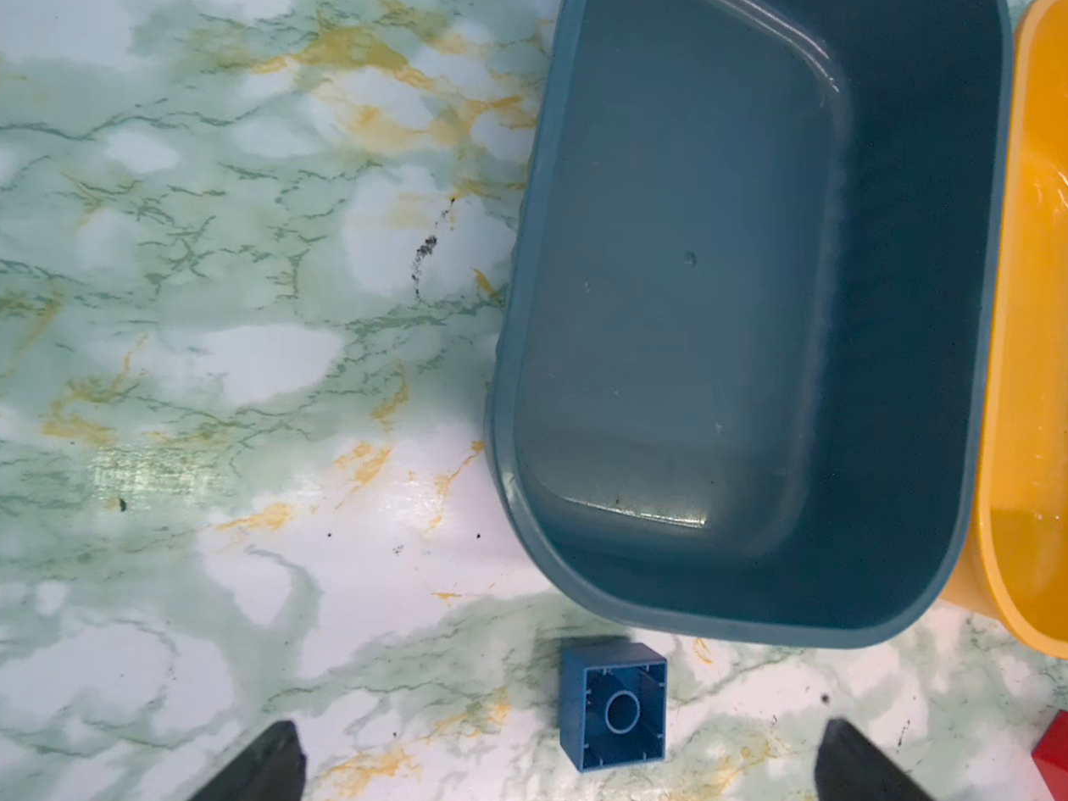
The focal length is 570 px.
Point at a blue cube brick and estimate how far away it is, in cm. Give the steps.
Pixel: (614, 674)
Endpoints: (559, 706), (664, 706)
Span in pixels = 664 − 559 = 105 px
Physical span ≈ 3.7 cm
Depth = focal length × physical span / span in pixels = 570 × 3.7 / 105 = 20.1 cm
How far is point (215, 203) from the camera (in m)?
0.175
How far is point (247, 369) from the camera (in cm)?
17.6
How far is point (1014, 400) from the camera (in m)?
0.292
